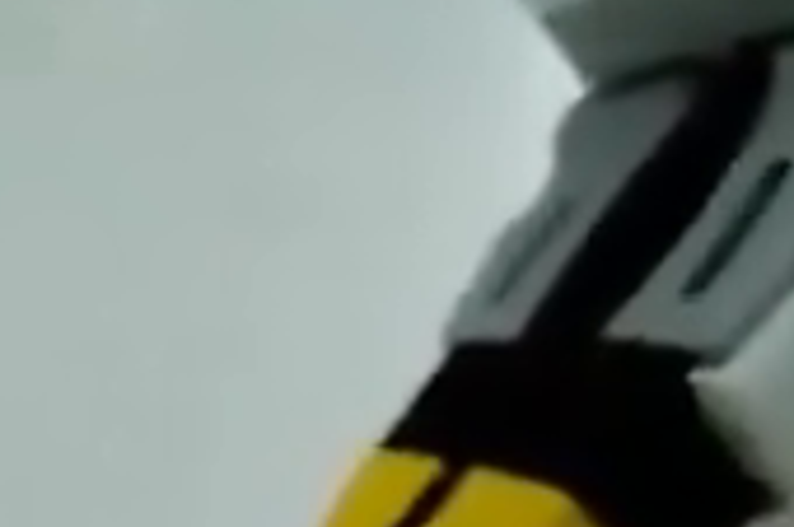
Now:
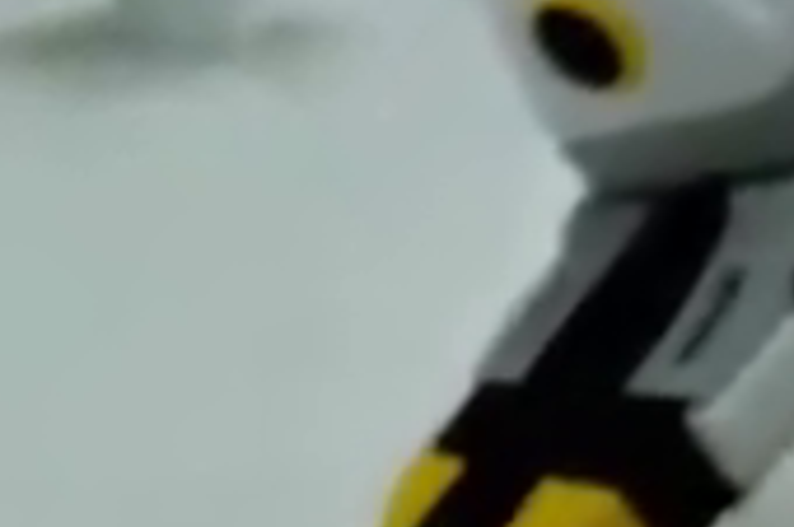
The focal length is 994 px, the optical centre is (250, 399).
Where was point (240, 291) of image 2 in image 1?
[135, 203]
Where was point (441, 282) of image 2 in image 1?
[405, 167]
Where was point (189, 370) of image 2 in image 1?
[59, 330]
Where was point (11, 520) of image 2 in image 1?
out of view
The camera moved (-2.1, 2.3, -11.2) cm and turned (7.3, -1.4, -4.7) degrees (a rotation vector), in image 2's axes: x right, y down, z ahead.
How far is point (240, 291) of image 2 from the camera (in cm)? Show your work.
Same point in image 1: (135, 203)
Lens distortion: small
With the camera's turn undone = (135, 203) rotated by (-7.3, 1.4, 4.7) degrees = (172, 325)
Parallax in x = 172 - 240 = -68 px
Pixels from centre = 172 - 250 = -78 px
Depth = (focal length * move right - pixels from centre * move ahead) / parallax = (994 * (-2.1) - (-78) * (-11.2)) / (-68) = (-2087.4 - 873.6) / (-68) = -2961 / (-68) = 43.5 cm
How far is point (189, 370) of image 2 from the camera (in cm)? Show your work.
Same point in image 1: (59, 330)
Lens distortion: small
With the camera's turn undone = (59, 330) rotated by (-7.3, 1.4, 4.7) degrees = (85, 442)
Parallax in x = 85 - 189 = -104 px
Pixels from centre = 85 - 250 = -165 px
Depth = (focal length * move right - pixels from centre * move ahead) / parallax = (994 * (-2.1) - (-165) * (-11.2)) / (-104) = (-2087.4 - 1848) / (-104) = -3935.4 / (-104) = 37.8 cm
